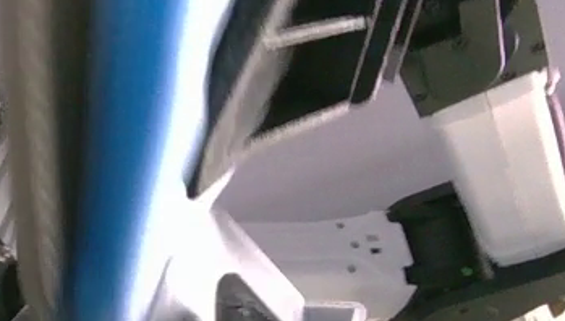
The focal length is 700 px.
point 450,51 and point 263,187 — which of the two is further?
point 263,187

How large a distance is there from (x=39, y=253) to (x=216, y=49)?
0.06 meters

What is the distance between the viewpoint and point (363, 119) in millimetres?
756

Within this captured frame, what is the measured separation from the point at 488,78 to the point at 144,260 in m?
0.24

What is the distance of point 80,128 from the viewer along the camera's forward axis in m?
0.07

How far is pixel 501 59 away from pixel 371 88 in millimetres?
119

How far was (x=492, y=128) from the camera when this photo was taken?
1.171 feet

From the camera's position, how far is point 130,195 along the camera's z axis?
0.233 ft

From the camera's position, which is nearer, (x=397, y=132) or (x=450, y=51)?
(x=450, y=51)

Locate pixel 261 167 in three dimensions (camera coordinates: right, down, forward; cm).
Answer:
(-2.7, 0.9, 77.8)

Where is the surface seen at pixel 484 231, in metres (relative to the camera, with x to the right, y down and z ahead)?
(0.116, 0.042, 0.435)

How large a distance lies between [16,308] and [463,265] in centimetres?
30.1

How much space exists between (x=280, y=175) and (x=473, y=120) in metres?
0.45

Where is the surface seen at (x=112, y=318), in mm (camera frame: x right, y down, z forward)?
(-19, 18, 75)

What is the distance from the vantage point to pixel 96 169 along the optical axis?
0.07 meters

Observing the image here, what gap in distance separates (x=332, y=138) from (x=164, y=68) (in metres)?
0.70

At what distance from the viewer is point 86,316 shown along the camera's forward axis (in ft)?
0.24

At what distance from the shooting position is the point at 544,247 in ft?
1.49

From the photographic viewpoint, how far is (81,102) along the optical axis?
6.9 centimetres

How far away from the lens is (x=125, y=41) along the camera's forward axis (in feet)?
0.23
